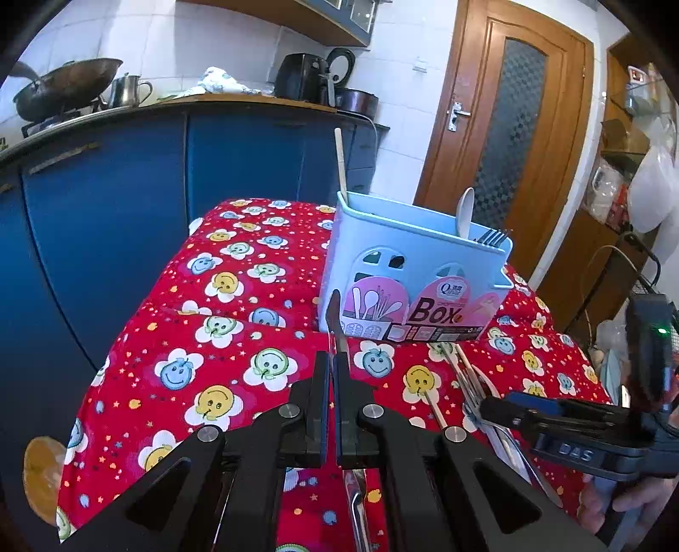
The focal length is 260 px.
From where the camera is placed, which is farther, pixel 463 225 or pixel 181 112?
pixel 181 112

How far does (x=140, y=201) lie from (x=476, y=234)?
599mm

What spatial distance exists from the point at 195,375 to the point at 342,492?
0.132 m

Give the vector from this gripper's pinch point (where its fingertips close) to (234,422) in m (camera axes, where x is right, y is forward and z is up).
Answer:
(-0.065, 0.018, -0.052)

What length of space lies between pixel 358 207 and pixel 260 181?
24.43 inches

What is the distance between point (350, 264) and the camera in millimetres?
195

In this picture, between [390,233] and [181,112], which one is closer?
[390,233]

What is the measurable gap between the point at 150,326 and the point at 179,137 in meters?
0.469

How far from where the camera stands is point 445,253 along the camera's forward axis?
0.614 feet

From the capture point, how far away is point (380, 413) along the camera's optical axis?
3.04 inches

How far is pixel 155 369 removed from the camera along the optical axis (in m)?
0.162

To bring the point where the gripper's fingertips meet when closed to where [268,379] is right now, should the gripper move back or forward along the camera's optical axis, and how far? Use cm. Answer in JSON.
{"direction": "forward", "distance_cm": 5.1}

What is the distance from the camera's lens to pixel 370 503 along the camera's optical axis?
0.392ft

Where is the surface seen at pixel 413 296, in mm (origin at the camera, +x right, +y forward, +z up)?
(65, 205, -4)

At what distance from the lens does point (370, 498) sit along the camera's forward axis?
0.401 ft

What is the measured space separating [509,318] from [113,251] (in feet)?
2.415

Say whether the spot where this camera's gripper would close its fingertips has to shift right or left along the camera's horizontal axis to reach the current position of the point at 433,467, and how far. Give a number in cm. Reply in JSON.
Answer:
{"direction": "right", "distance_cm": 3.1}

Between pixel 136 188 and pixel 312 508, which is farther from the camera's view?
pixel 136 188

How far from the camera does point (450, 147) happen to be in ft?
3.898

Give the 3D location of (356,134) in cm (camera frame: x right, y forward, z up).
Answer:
(10.6, 108.5, 74.4)

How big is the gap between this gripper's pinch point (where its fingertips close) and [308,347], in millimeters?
85

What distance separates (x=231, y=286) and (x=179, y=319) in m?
0.071

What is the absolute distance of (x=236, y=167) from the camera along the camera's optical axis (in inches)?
24.29

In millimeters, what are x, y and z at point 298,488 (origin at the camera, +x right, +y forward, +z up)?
(-21, 122, -117)

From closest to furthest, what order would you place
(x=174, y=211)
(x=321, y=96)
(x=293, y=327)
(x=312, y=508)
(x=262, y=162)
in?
(x=312, y=508), (x=293, y=327), (x=174, y=211), (x=262, y=162), (x=321, y=96)

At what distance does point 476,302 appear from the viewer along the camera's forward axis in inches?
8.77

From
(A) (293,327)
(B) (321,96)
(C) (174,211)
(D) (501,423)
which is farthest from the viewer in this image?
(B) (321,96)
